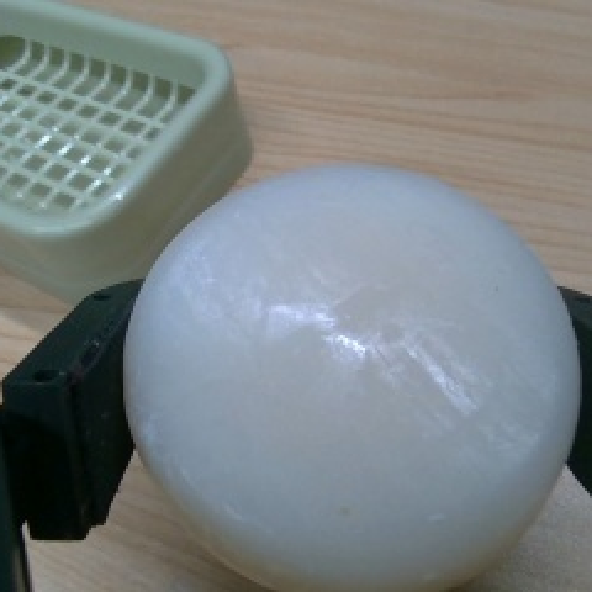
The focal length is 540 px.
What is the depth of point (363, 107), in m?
0.192
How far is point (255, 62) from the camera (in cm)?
21.2
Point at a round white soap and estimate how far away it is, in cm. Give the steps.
Position in the image: (351, 351)
Endpoints: (127, 378), (578, 378)
Size in pixels = 578 − 127 = 451 px
Physical size ≈ 5.8 cm
Distance from the camera = focal length × physical size ÷ size in pixels = 540 × 5.8 ÷ 451 = 6.9 cm
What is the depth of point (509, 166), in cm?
17.2
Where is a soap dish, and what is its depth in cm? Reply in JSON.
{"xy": [38, 127], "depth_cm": 18.1}
